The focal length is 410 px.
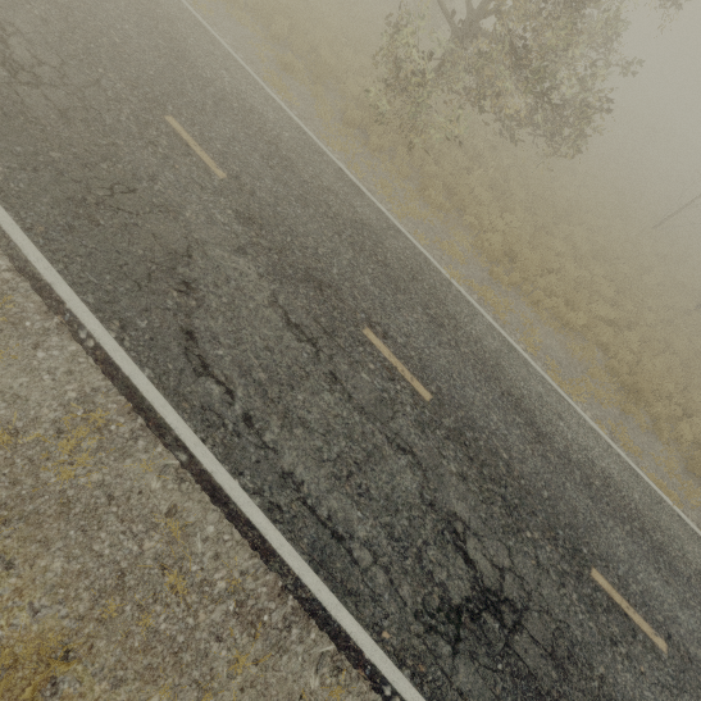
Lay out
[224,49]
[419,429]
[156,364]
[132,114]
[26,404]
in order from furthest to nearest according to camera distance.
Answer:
1. [224,49]
2. [132,114]
3. [419,429]
4. [156,364]
5. [26,404]

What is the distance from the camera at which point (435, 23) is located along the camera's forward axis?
70.3 feet

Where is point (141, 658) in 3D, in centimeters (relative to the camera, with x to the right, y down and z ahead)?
(-209, 308, 415)

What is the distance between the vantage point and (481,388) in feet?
27.4

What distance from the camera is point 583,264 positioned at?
47.9ft

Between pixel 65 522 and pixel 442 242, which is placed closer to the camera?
pixel 65 522

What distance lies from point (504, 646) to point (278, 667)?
3.23 metres

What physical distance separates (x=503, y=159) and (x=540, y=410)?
11837 millimetres

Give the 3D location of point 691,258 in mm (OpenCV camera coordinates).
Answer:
(18869, -5099, 22381)

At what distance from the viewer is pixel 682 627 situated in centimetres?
745

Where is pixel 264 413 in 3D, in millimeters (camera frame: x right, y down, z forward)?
(-1236, 910, 5958)

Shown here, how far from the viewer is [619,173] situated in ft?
82.2

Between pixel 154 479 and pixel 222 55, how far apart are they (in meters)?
10.8

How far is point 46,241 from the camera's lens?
5.86 m

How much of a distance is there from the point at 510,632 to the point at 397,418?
3452 millimetres

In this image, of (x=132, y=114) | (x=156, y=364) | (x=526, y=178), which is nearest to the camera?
(x=156, y=364)

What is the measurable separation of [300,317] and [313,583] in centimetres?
404

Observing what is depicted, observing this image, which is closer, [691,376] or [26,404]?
[26,404]

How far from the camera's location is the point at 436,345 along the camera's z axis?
8.41m

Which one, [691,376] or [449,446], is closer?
[449,446]

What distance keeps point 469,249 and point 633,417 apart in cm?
639

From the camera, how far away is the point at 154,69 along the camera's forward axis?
29.1ft

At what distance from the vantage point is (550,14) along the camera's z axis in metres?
8.61
